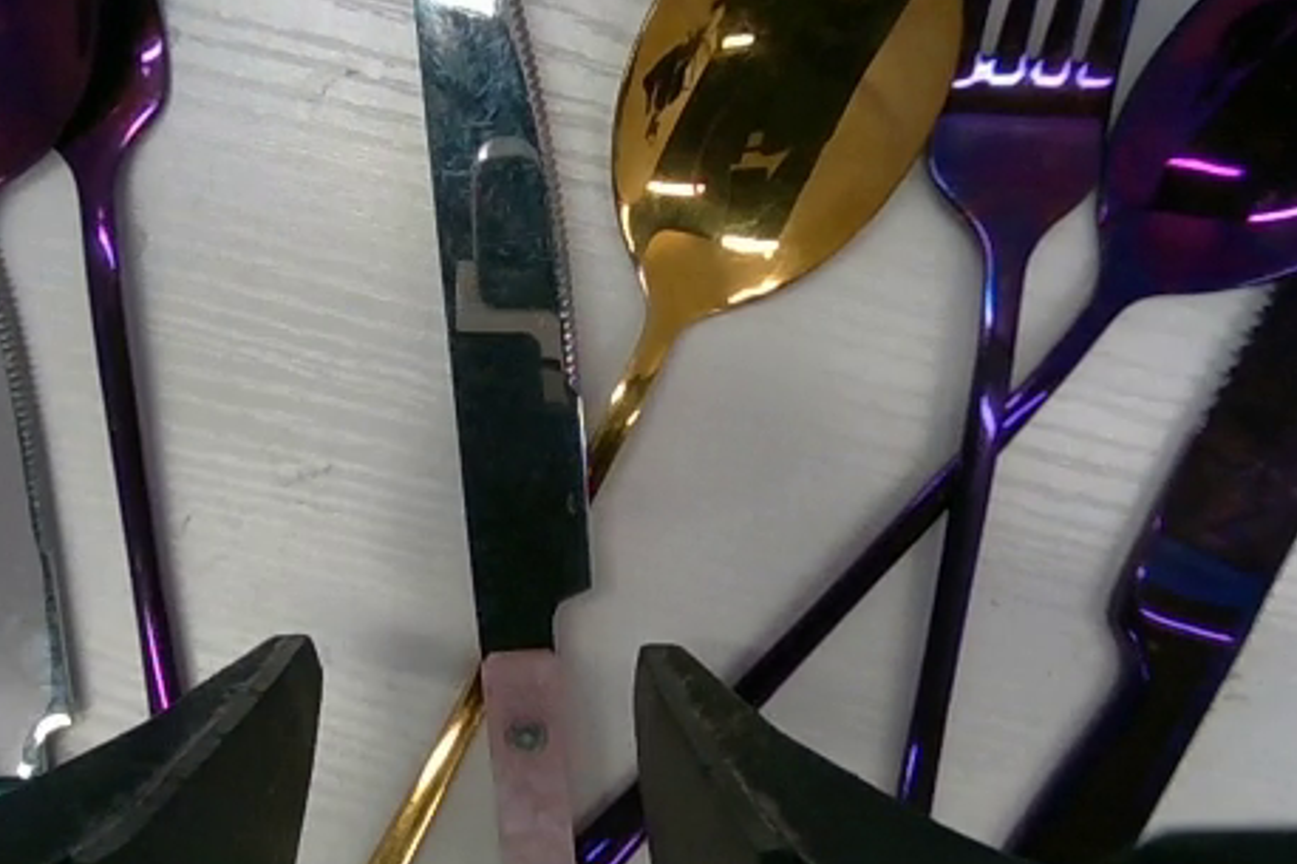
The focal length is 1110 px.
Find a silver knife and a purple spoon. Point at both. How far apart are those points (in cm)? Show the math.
Silver knife: at (491, 168), depth ~ 15.1 cm
Purple spoon: at (1272, 140), depth ~ 13.3 cm
Offset in the image plane ~ 9.6 cm
Depth offset = 15.1 - 13.3 = 1.8 cm
Distance = sqrt(offset in the image plane**2 + depth offset**2) = sqrt(9.6**2 + 1.8**2) = 9.8 cm
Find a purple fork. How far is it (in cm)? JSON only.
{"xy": [126, 94], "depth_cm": 15.4}
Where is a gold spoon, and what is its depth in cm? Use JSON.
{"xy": [788, 80], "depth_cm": 13.6}
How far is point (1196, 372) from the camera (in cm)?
15.3
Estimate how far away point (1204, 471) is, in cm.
15.5
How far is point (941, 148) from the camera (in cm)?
14.6
